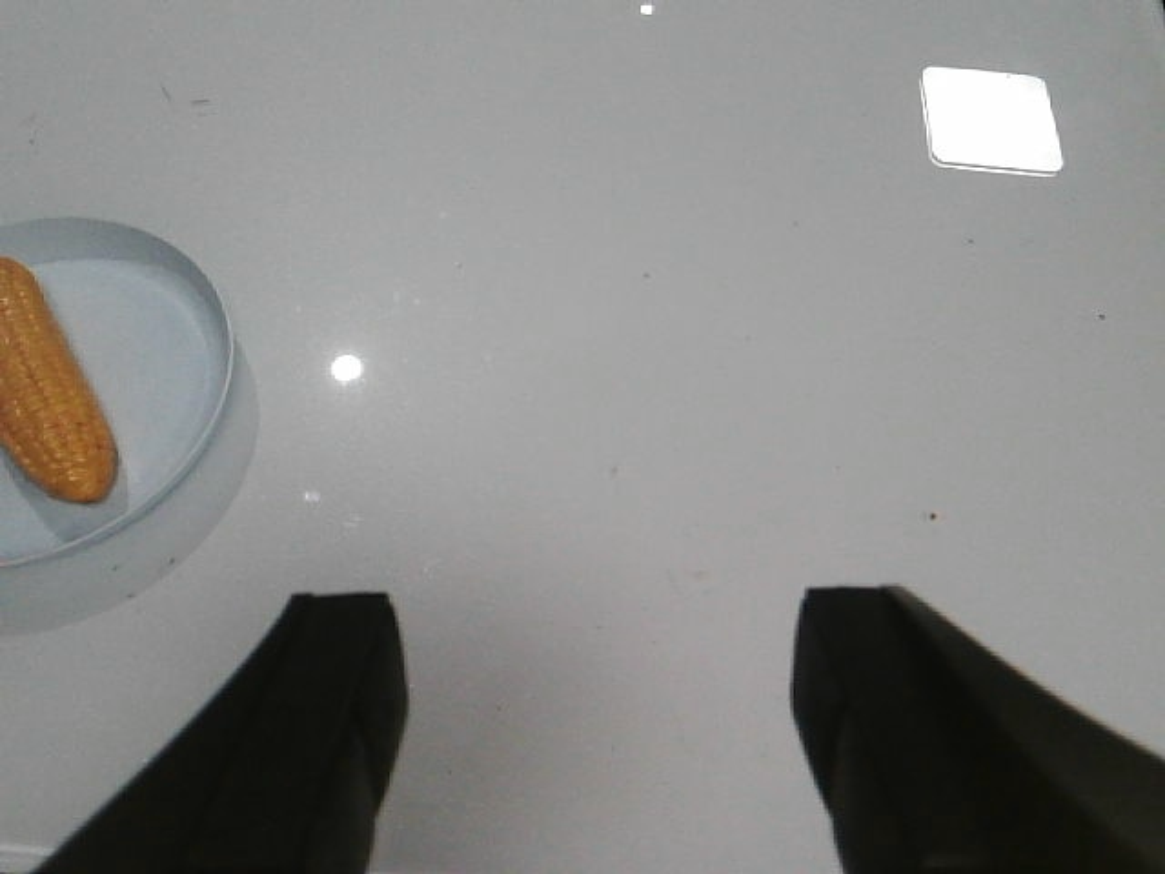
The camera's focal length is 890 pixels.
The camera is 38.3 cm above the tabletop.
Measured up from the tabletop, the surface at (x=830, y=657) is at 28.7 cm.
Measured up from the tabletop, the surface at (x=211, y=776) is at 29.7 cm.
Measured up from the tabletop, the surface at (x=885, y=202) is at 0.0 cm.
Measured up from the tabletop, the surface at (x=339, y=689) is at 28.9 cm.
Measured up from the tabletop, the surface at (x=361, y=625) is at 28.1 cm.
